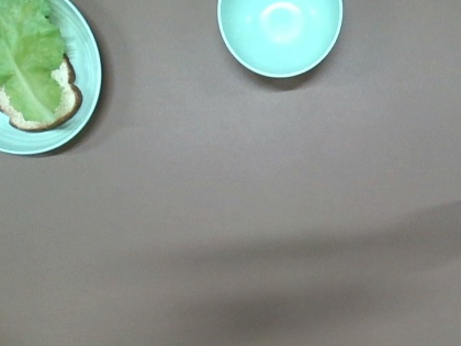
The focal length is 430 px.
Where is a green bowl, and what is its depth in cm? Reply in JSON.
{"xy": [280, 13], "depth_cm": 48.9}
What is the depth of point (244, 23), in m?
0.483
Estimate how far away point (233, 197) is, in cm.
53.7
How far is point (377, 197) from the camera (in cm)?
54.0
